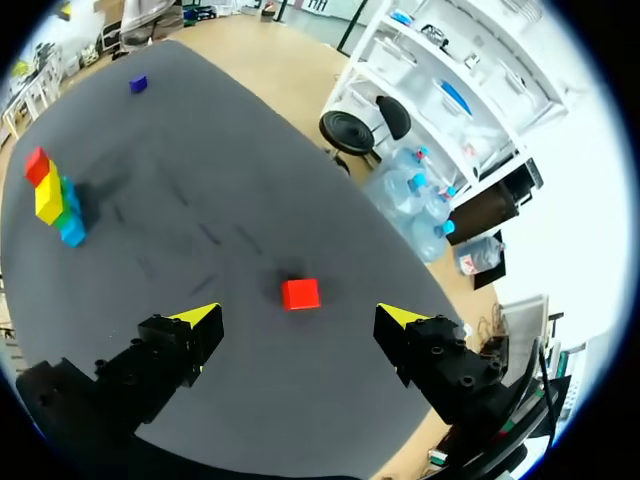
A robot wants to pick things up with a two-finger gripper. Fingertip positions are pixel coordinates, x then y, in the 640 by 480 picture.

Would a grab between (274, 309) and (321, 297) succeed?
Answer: Yes

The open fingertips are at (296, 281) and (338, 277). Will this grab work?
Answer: No

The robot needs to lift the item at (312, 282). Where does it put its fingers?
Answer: [[274, 298], [320, 292]]

